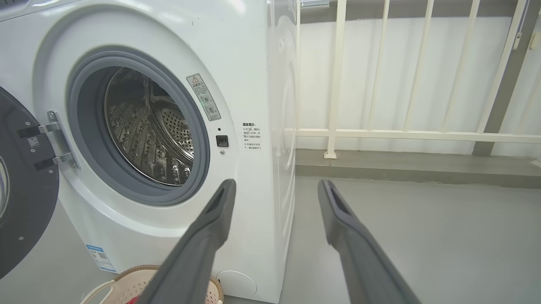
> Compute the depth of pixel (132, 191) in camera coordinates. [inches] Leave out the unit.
19.6
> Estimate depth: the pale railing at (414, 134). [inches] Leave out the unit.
45.9
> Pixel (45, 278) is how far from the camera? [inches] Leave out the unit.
26.4
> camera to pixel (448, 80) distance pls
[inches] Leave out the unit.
43.4
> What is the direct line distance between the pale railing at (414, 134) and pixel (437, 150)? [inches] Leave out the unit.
9.5
